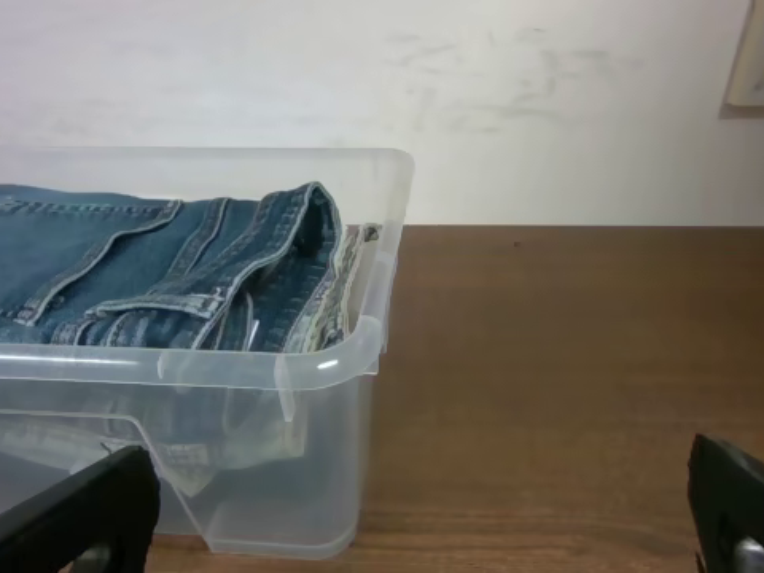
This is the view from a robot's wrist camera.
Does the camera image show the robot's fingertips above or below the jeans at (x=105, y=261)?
Below

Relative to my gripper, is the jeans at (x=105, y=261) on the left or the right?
Left

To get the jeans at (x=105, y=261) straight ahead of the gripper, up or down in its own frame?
Down

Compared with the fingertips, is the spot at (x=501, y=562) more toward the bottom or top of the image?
Bottom

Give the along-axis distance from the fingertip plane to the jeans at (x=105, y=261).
~8.0 inches

